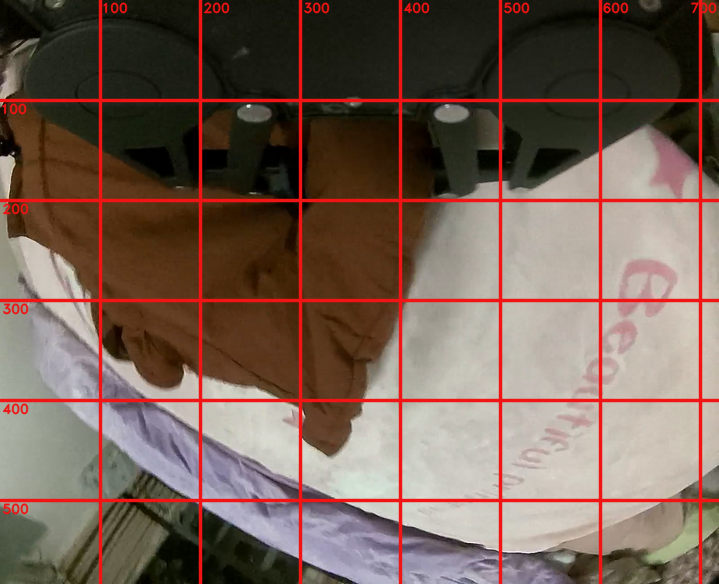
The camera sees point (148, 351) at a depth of 309 millimeters.
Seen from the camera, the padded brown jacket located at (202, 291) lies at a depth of 184 millimeters.
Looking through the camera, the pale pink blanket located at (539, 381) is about 207 millimeters away.
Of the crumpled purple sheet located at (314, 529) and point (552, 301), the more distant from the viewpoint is the crumpled purple sheet located at (314, 529).
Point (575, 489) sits 269 millimeters from the camera.
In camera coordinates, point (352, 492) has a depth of 453 millimeters.
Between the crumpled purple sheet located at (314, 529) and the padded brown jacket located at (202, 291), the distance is 567 millimeters.
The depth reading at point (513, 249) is 164 millimeters.
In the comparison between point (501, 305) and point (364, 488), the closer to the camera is point (501, 305).
